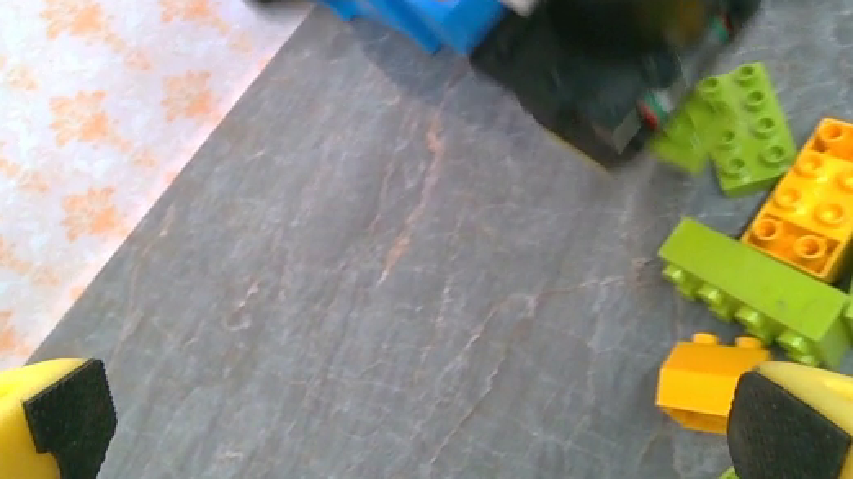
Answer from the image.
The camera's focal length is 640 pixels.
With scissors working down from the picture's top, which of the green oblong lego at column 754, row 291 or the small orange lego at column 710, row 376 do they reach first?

the green oblong lego

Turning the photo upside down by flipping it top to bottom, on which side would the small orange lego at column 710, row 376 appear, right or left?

right

